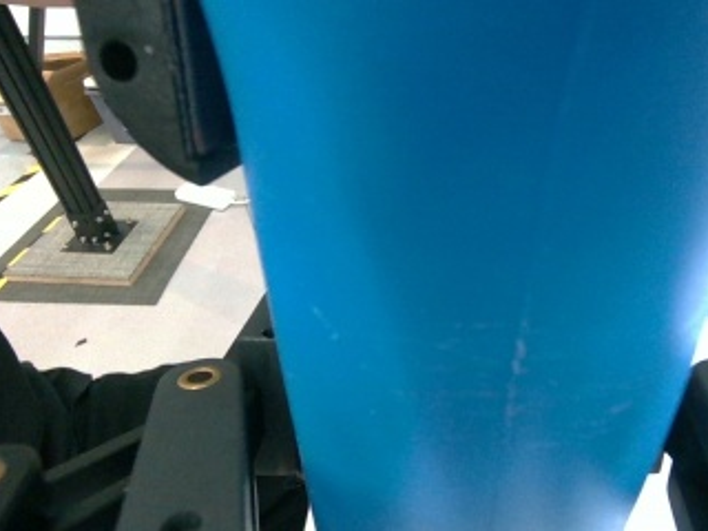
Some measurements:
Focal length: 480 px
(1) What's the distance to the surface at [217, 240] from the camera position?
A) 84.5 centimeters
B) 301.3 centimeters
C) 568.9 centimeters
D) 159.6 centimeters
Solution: D) 159.6 centimeters
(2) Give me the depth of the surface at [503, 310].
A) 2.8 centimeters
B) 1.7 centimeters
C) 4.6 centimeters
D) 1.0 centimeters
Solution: C) 4.6 centimeters
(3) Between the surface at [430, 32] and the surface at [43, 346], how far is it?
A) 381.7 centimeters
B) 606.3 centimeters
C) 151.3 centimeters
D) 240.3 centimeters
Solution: C) 151.3 centimeters
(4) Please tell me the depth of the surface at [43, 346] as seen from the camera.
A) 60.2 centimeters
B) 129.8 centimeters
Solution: B) 129.8 centimeters
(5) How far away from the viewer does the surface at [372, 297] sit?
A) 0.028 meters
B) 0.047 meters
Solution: B) 0.047 meters
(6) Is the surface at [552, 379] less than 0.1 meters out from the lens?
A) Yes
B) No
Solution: A) Yes
